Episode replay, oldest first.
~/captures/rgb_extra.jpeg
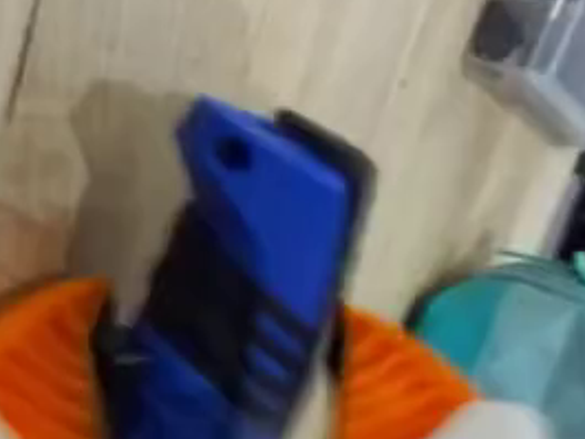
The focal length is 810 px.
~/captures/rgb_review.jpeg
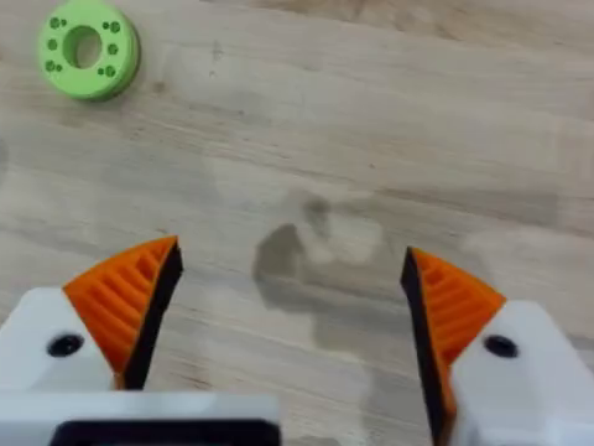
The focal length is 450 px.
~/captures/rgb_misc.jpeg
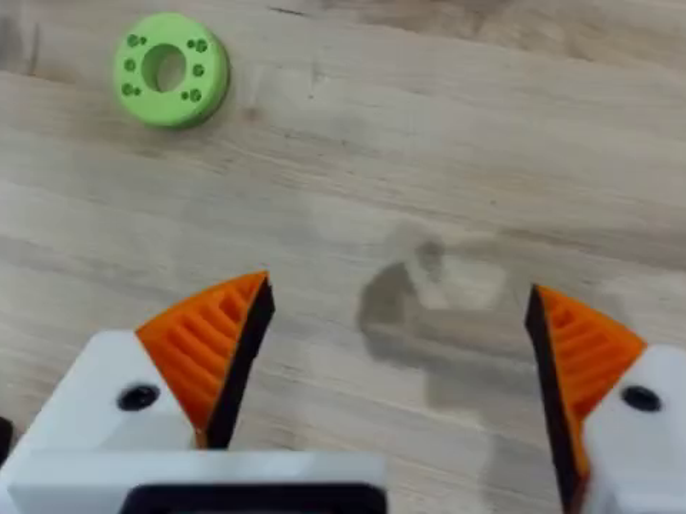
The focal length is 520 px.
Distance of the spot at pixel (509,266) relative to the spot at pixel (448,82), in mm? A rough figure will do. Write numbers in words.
one hundred forty-seven millimetres

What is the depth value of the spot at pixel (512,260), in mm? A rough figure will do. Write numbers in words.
three hundred eighty-two millimetres

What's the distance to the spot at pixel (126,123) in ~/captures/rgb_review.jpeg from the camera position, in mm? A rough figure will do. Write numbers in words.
four hundred eight millimetres

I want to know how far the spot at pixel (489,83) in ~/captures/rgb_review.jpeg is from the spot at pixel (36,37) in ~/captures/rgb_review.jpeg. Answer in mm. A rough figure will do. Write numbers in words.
four hundred eleven millimetres

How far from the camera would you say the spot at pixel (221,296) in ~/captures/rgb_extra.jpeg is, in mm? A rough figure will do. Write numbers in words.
one hundred seventy-five millimetres

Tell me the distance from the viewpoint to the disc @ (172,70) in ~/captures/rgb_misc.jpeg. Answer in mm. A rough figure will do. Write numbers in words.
four hundred thirty-two millimetres

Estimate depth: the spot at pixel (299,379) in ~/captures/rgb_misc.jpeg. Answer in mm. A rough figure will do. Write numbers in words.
four hundred sixteen millimetres

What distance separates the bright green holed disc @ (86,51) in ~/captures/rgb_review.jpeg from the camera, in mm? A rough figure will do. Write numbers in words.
four hundred five millimetres

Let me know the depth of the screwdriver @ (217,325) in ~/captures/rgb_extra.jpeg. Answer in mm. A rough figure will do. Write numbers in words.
one hundred seventy-six millimetres

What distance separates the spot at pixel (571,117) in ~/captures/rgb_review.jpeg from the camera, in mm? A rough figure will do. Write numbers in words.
three hundred seventy-seven millimetres

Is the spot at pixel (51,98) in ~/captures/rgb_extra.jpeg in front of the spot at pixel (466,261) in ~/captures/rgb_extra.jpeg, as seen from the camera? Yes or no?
yes

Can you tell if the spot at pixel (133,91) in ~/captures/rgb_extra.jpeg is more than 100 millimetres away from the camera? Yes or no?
yes

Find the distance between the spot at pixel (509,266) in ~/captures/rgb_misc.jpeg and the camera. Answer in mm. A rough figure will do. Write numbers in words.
three hundred eighty-two millimetres

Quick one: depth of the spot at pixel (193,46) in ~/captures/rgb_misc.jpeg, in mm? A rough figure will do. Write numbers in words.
four hundred seventeen millimetres

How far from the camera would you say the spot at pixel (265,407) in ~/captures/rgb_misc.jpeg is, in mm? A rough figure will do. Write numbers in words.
four hundred twenty-two millimetres

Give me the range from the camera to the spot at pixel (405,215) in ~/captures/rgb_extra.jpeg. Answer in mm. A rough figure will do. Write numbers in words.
three hundred fourteen millimetres

